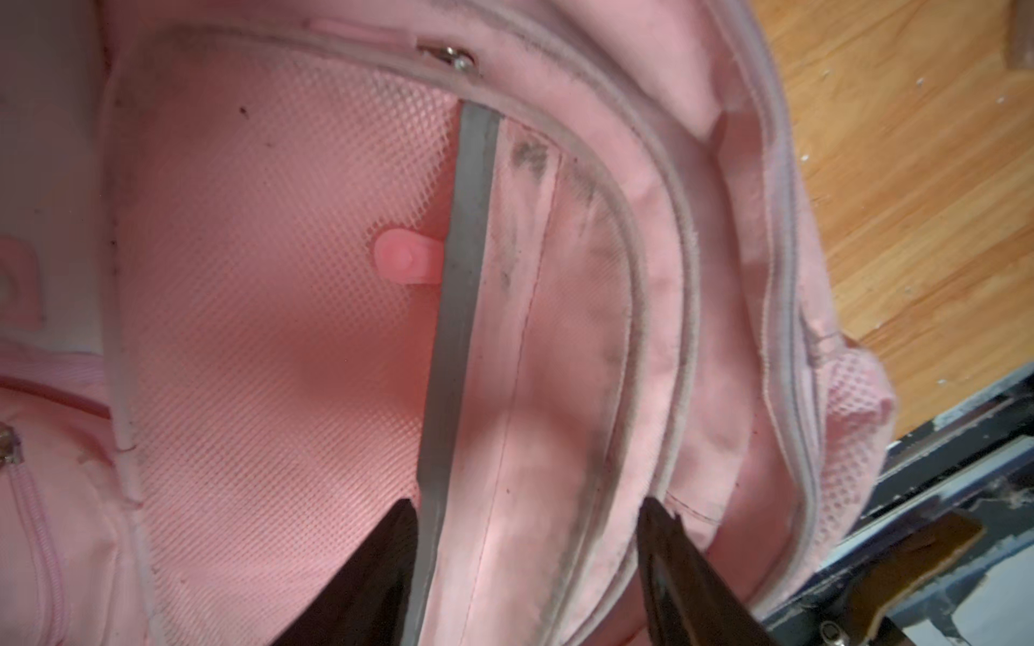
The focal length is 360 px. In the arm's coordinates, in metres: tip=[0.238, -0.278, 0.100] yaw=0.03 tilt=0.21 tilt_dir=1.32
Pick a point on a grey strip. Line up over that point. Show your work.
Grey strip: at (479, 119)
Where the gripper would land: (517, 459)
Gap right in the image ≈ -0.009 m
Gap up in the image ≈ 0.092 m
Image right, in the arm's axes = (cos(yaw), sin(yaw)) = (cos(0.03), sin(0.03)) = (1.000, 0.030)
Image up, in the arm's axes = (-sin(yaw), cos(yaw)) = (-0.030, 1.000)
Move = gap right × image right + gap up × image up = -0.009 × (1.000, 0.030) + 0.092 × (-0.030, 1.000) = (-0.012, 0.092) m
Target = tip + move = (0.238, -0.278) + (-0.012, 0.092) = (0.226, -0.186) m
Distance to move = √((-0.012)² + 0.092²) = 0.093 m
Lined up before the move (within 0.02 m)? 0.093 ≥ 0.02, so no
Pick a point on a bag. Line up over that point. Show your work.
Bag: at (439, 265)
Where the gripper would land: (517, 459)
Gap right in the image ≈ -0.021 m
Gap up in the image ≈ 0.060 m
Image right, in the arm's axes = (cos(yaw), sin(yaw)) = (cos(0.03), sin(0.03)) = (1.000, 0.030)
Image up, in the arm's axes = (-sin(yaw), cos(yaw)) = (-0.030, 1.000)
Move = gap right × image right + gap up × image up = -0.021 × (1.000, 0.030) + 0.060 × (-0.030, 1.000) = (-0.023, 0.059) m
Target = tip + move = (0.238, -0.278) + (-0.023, 0.059) = (0.215, -0.219) m
Distance to move = √((-0.023)² + 0.059²) = 0.063 m
Lined up before the move (within 0.02 m)? 0.063 ≥ 0.02, so no
